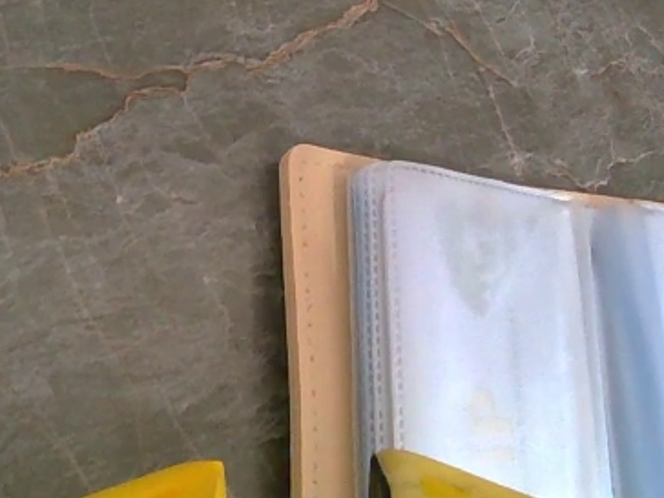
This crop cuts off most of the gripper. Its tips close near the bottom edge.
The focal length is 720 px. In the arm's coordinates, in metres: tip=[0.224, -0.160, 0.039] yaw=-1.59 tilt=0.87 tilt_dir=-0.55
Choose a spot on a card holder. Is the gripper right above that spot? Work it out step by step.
Card holder: at (535, 409)
Going straight down, the gripper lands at: (204, 477)
Error right in the picture ≈ 0.067 m
Error up in the picture ≈ 0.011 m
Picture right, in the arm's axes = (cos(yaw), sin(yaw)) = (cos(-1.59), sin(-1.59)) = (-0.019, -1.000)
Picture up, in the arm's axes = (-sin(yaw), cos(yaw)) = (1.000, -0.019)
Move = error right × picture right + error up × picture up = 0.067 × (-0.019, -1.000) + 0.011 × (1.000, -0.019) = (0.010, -0.067) m
Target = tip + move = (0.224, -0.160) + (0.010, -0.067) = (0.234, -0.227) m
Length of the move = √(0.010² + (-0.067)²) = 0.068 m
Lined up (within 0.02 m)? 0.068 ≥ 0.02, so no
